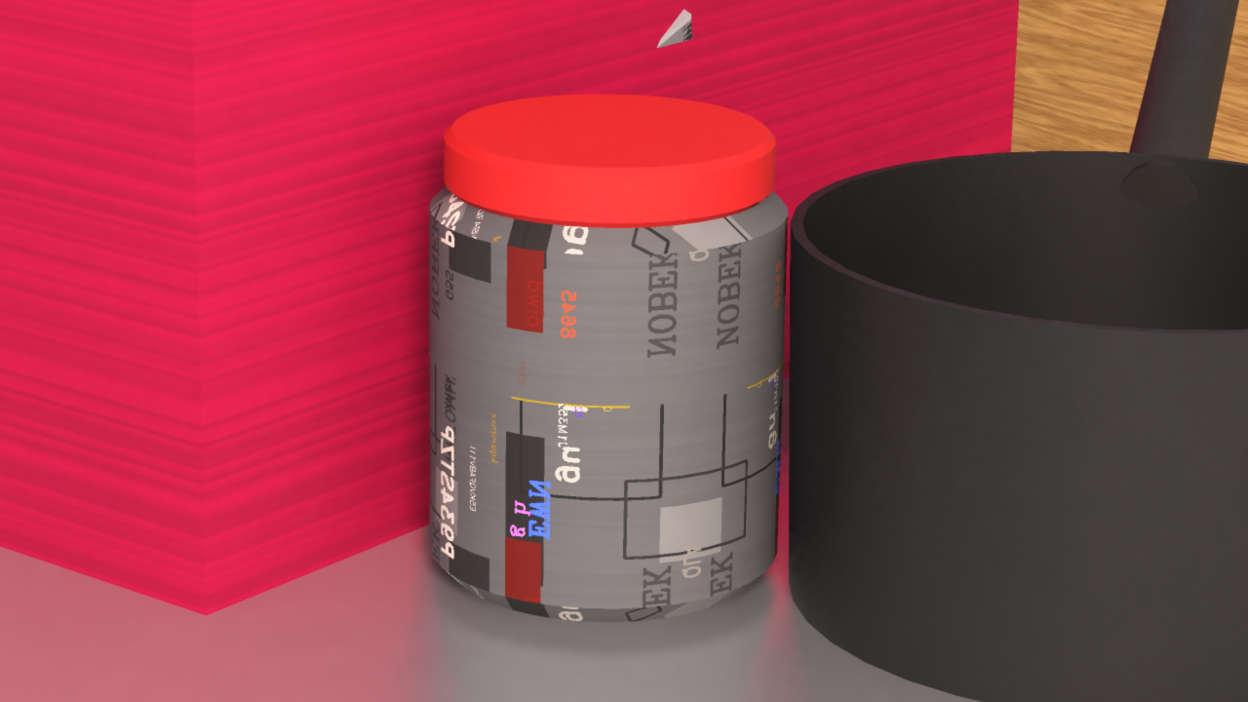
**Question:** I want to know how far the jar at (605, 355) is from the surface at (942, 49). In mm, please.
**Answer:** 291

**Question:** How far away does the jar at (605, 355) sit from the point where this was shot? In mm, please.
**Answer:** 775

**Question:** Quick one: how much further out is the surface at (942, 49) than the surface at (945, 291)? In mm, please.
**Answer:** 151

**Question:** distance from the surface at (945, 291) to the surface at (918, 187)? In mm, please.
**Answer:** 31

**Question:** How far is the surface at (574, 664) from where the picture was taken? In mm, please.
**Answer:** 776

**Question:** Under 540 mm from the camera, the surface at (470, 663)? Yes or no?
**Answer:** no

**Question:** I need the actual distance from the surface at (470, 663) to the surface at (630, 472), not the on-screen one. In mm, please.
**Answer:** 60

